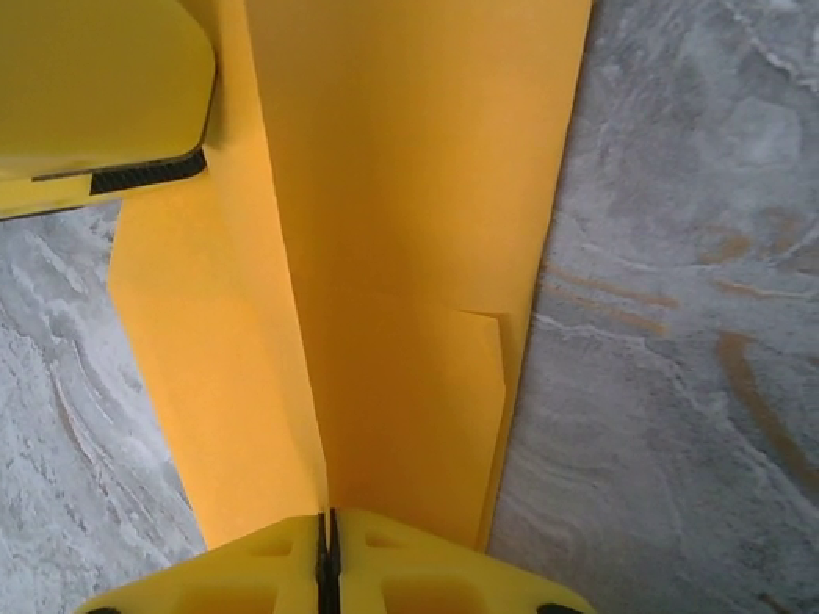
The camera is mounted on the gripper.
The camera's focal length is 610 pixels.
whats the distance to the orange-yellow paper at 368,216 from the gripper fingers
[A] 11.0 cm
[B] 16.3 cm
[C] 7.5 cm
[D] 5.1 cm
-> D
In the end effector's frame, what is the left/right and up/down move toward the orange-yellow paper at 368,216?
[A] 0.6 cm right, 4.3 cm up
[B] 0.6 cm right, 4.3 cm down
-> A
